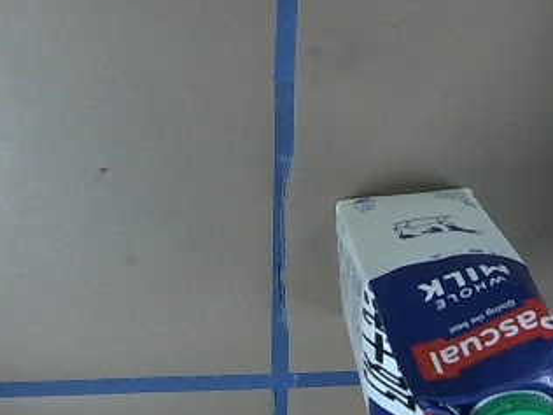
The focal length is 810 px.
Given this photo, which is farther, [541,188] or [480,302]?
[541,188]

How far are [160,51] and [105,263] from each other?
119mm

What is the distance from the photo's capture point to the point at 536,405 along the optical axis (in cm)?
26.9

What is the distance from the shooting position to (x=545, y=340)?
278 mm

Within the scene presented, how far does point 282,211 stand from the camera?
0.440 m

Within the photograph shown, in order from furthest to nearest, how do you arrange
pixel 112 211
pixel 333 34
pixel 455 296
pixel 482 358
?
pixel 112 211 → pixel 333 34 → pixel 455 296 → pixel 482 358

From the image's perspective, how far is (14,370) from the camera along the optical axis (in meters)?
0.469

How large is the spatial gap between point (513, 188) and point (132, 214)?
8.17 inches

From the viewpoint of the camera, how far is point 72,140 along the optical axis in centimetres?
42.4

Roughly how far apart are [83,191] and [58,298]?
0.064m

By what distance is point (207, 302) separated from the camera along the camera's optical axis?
1.501 feet

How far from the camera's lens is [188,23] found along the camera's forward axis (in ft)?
1.326

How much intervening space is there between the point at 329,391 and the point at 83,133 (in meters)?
0.203

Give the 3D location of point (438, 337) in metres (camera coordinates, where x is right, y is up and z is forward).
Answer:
(0.060, -0.048, 0.297)

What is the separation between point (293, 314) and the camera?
1.515ft

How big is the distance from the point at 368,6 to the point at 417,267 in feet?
0.471

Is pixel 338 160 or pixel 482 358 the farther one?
pixel 338 160

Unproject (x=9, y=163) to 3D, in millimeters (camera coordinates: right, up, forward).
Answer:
(-135, 22, 427)

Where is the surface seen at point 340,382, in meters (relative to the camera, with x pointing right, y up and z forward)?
(0.038, -0.103, 0.478)

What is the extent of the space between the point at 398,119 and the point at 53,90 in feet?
0.574

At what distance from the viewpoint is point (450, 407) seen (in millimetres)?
273

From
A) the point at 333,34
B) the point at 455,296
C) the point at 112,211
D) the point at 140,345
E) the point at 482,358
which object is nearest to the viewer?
the point at 482,358
